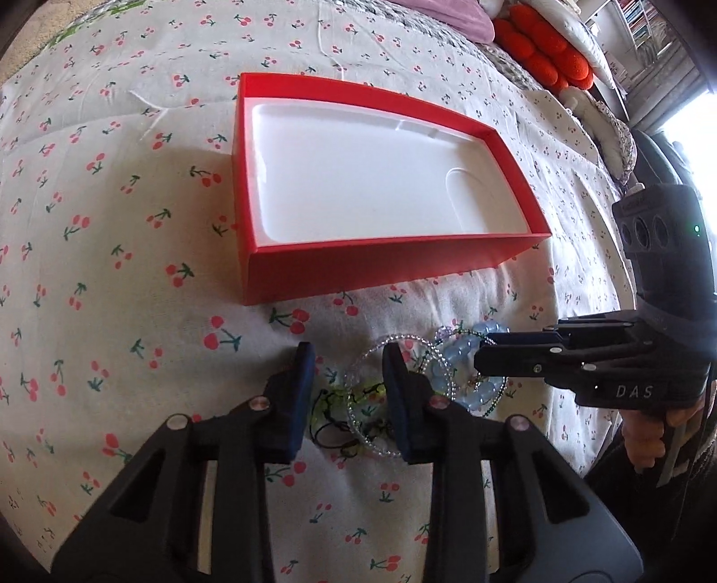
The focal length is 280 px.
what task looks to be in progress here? picking up beaded bracelets
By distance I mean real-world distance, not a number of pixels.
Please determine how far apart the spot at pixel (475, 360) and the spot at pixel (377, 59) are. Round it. around 31 centimeters
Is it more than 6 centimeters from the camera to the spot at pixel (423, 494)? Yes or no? yes
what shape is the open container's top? It's roughly rectangular.
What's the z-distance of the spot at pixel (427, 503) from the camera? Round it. around 11 centimeters
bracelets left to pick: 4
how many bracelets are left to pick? 4 bracelets
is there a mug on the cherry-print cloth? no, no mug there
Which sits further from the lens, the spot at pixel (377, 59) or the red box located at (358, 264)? the spot at pixel (377, 59)
